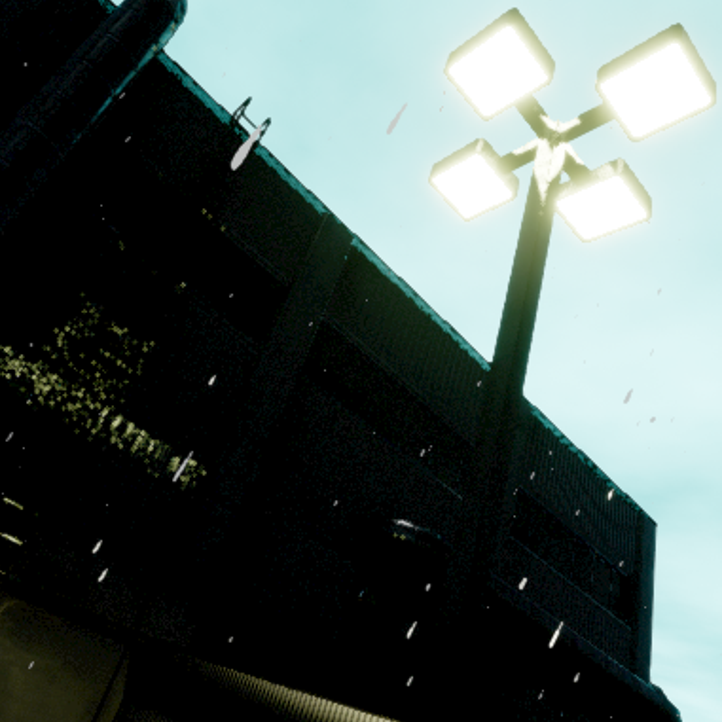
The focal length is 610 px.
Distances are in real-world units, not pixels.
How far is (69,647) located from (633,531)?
63.4 feet

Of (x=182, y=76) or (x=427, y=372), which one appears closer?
(x=182, y=76)

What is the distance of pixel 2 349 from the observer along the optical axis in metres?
8.99

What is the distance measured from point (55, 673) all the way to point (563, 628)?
1231 cm

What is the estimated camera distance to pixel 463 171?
6385 mm

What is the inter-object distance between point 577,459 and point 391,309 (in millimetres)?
9058

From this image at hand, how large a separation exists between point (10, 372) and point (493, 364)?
7.88m

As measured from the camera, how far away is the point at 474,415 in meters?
17.4

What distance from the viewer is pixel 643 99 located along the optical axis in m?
5.37

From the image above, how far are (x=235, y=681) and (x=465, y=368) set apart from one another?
1161cm

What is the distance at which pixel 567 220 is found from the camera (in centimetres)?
657

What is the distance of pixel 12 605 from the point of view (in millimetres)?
8379

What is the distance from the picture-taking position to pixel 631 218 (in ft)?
20.9

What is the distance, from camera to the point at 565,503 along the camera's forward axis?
64.6ft

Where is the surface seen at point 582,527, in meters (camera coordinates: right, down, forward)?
(6.81, 5.18, 20.06)

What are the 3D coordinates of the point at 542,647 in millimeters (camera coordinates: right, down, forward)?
(4363, 6986, 15610)

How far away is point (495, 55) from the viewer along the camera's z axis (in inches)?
210

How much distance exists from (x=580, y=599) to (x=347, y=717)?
14.9 metres

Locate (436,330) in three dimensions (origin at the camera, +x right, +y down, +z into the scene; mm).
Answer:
(1994, -871, 17025)
